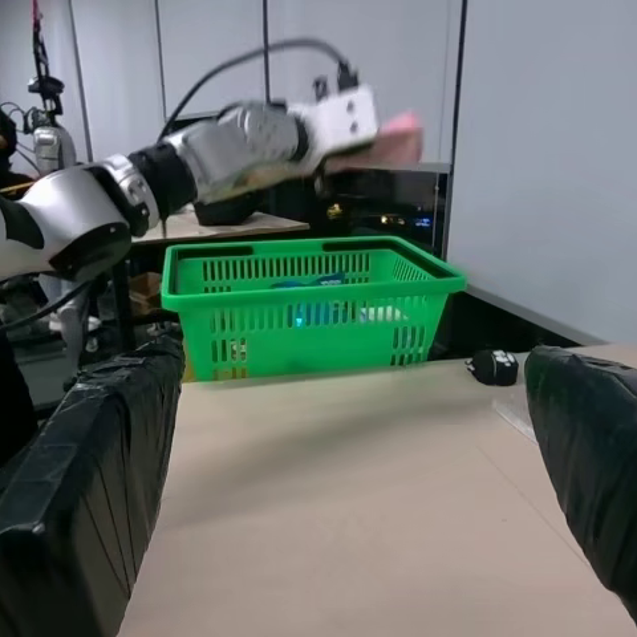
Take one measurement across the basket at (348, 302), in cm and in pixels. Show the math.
Actual size ≈ 34.7 cm
Opposite edges: (176, 313), (450, 297)
Size in pixels = √((450 − 176)² + (313 − 297)²) = 274 px
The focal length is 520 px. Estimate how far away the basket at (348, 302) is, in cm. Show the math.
Distance from the camera = focal length × actual size / size in pixels = 520 × 34.7 / 274 = 65.9 cm
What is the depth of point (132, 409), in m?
0.073
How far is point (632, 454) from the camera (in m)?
0.067
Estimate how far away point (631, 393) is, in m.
0.071
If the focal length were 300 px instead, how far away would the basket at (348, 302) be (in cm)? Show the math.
Distance from the camera = focal length × actual size / size in pixels = 300 × 34.7 / 274 = 38.0 cm
